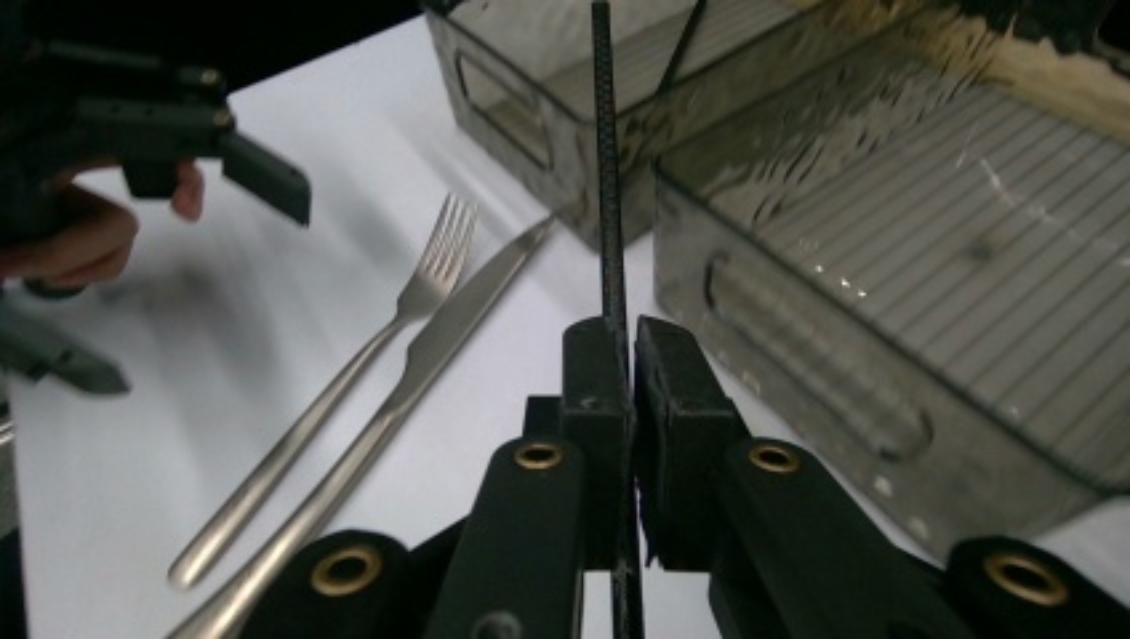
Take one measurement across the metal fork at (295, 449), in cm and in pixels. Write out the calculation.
True span ≈ 20.4 cm
Opposite edges: (194, 585), (476, 208)
Span in pixels = √((476 - 194)² + (585 - 208)²) = 471 px
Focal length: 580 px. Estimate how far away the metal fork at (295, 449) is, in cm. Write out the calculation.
Depth = focal length × true span / span in pixels = 580 × 20.4 / 471 = 25.1 cm
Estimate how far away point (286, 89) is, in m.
0.40
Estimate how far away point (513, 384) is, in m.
0.24
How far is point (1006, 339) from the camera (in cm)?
22.9
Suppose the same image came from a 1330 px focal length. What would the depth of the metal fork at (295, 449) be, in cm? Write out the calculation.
Depth = focal length × true span / span in pixels = 1330 × 20.4 / 471 = 57.6 cm
